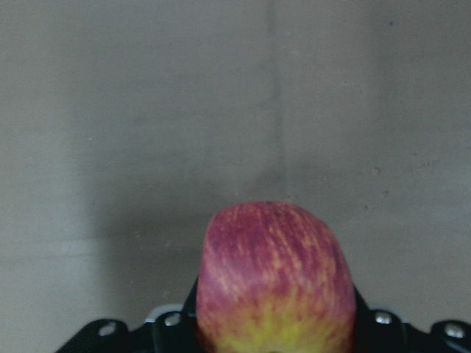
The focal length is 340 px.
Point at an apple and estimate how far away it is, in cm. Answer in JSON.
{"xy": [275, 292], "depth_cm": 10.6}
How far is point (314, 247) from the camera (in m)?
0.114
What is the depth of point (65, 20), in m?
0.180
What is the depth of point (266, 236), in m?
0.114
